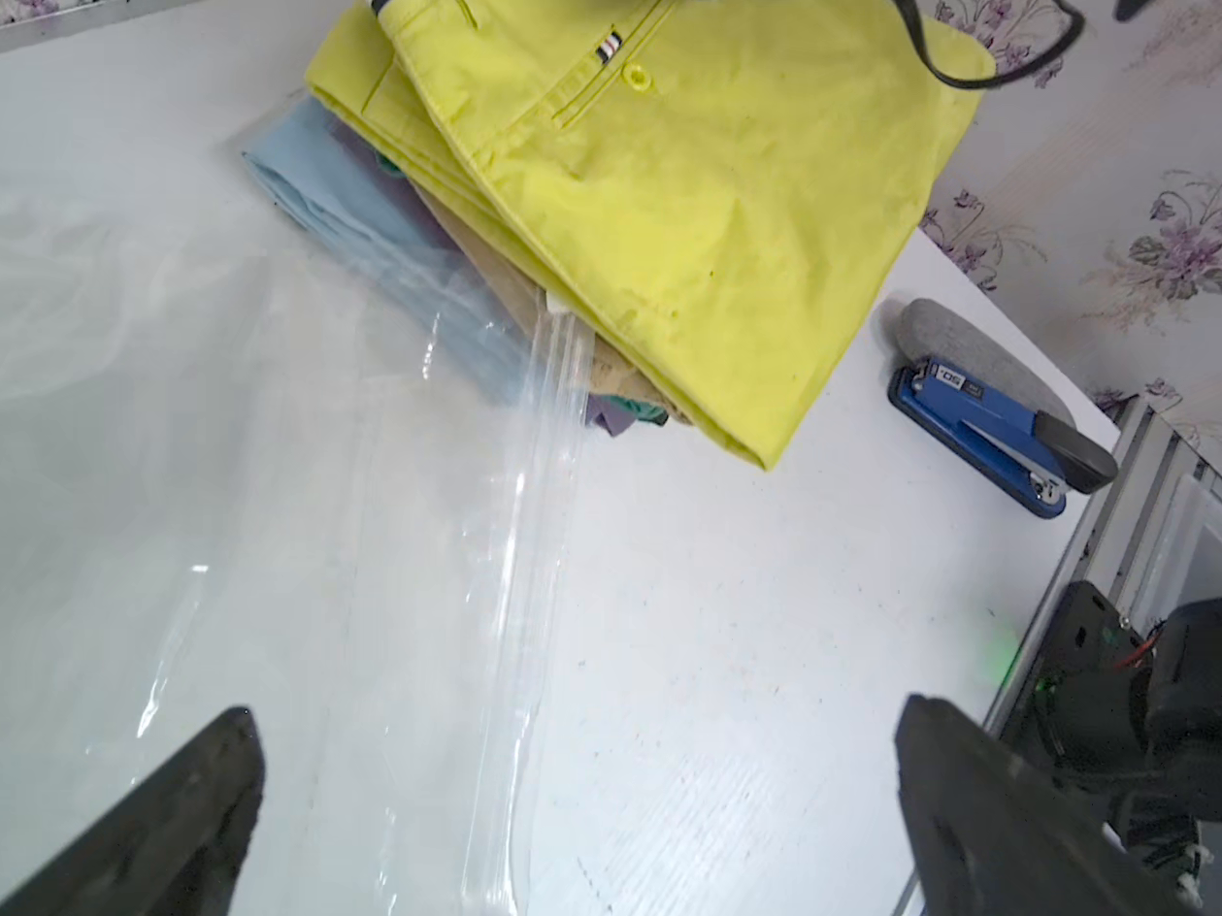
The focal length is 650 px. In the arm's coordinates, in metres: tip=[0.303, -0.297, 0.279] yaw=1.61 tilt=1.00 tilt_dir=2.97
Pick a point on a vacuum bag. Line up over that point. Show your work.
Vacuum bag: at (74, 397)
Where the gripper would land: (429, 741)
Gap right in the picture ≈ -0.196 m
Gap up in the picture ≈ 0.147 m
Picture right, in the arm's axes = (cos(yaw), sin(yaw)) = (cos(1.61), sin(1.61)) = (-0.039, 0.999)
Picture up, in the arm's axes = (-sin(yaw), cos(yaw)) = (-0.999, -0.039)
Move = gap right × picture right + gap up × picture up = -0.196 × (-0.039, 0.999) + 0.147 × (-0.999, -0.039) = (-0.139, -0.202) m
New position = tip + move = (0.303, -0.297) + (-0.139, -0.202) = (0.164, -0.499) m
Distance to move = √((-0.139)² + (-0.202)²) = 0.245 m
Lined up already (within 0.02 m)? 0.245 ≥ 0.02, so no
